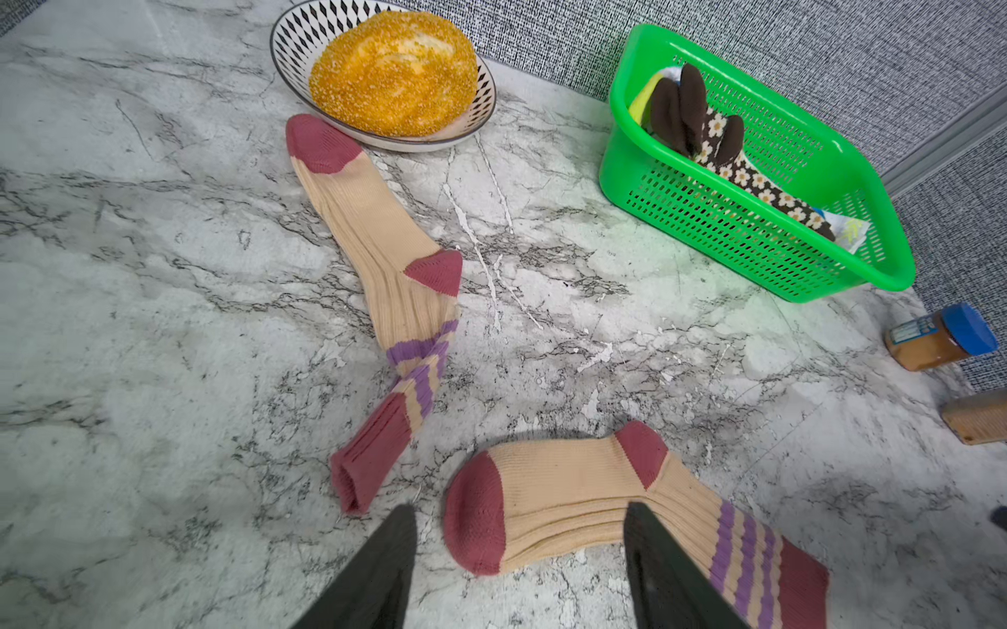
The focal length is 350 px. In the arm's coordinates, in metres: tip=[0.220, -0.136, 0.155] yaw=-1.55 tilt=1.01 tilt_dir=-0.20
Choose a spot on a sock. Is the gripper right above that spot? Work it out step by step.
Sock: pixel (540, 499)
Spot straight below the gripper: (436, 525)
Offset right in the image ≈ 0.067 m
Offset up in the image ≈ 0.015 m
Image right, in the arm's axes = (cos(yaw), sin(yaw)) = (cos(-1.55), sin(-1.55)) = (0.021, -1.000)
Image up, in the arm's axes = (-sin(yaw), cos(yaw)) = (1.000, 0.021)
Move = offset right × image right + offset up × image up = 0.067 × (0.021, -1.000) + 0.015 × (1.000, 0.021) = (0.016, -0.067) m
Target = tip + move = (0.220, -0.136) + (0.016, -0.067) = (0.236, -0.203) m
Length of the move = √(0.016² + (-0.067)²) = 0.069 m
Lined up (within 0.02 m)? 0.069 ≥ 0.02, so no
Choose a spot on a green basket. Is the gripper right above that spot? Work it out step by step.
Green basket: pixel (652, 182)
Spot straight below the gripper: (436, 525)
Offset right in the image ≈ 0.179 m
Offset up in the image ≈ 0.286 m
Image right, in the arm's axes = (cos(yaw), sin(yaw)) = (cos(-1.55), sin(-1.55)) = (0.021, -1.000)
Image up, in the arm's axes = (-sin(yaw), cos(yaw)) = (1.000, 0.021)
Move = offset right × image right + offset up × image up = 0.179 × (0.021, -1.000) + 0.286 × (1.000, 0.021) = (0.290, -0.173) m
Target = tip + move = (0.220, -0.136) + (0.290, -0.173) = (0.510, -0.309) m
Length of the move = √(0.290² + (-0.173)²) = 0.338 m
Lined up (within 0.02 m)? 0.338 ≥ 0.02, so no
